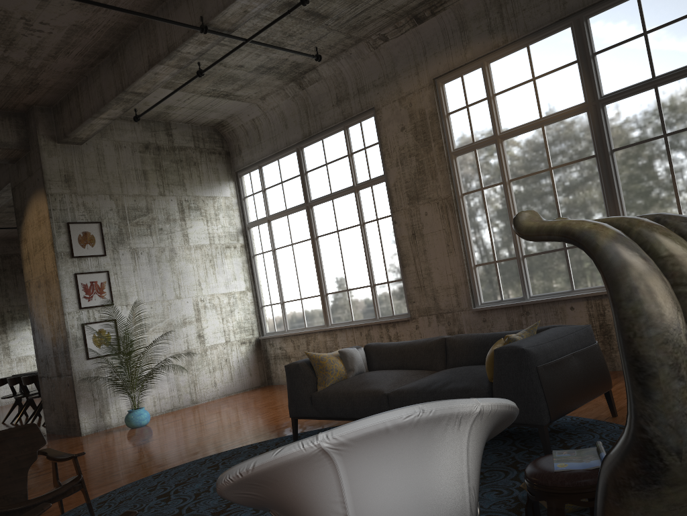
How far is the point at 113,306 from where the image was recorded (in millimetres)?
9897

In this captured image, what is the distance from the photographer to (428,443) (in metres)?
1.70

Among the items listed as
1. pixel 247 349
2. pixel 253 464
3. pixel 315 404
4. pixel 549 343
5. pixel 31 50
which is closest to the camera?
pixel 253 464

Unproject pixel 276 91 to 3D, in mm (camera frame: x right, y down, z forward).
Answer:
(-1200, -3296, 10582)

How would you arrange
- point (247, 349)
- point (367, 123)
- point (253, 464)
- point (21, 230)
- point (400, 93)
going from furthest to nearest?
point (247, 349) > point (21, 230) > point (367, 123) > point (400, 93) > point (253, 464)

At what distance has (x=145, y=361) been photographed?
10163 mm

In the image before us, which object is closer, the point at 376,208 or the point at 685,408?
the point at 685,408

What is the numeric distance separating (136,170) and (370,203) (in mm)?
4254

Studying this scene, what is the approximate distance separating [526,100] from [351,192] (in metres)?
3.30

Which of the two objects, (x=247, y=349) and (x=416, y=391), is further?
(x=247, y=349)

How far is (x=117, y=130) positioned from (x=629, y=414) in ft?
35.0

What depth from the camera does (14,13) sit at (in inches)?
270

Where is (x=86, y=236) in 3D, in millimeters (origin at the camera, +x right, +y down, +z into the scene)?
(-4211, -660, 9733)

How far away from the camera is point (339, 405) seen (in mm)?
5735

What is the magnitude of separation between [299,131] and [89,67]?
3.59 metres

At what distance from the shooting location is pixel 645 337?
1.14 meters

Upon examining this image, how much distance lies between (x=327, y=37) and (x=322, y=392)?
18.0ft

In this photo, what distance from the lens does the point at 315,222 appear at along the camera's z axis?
1067 centimetres

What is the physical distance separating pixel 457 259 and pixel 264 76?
4.42 meters

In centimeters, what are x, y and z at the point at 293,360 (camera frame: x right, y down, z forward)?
(-95, 158, 1130)

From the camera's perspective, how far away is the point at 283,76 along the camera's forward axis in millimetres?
9981

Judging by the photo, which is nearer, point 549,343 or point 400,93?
point 549,343

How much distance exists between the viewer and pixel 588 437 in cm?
464
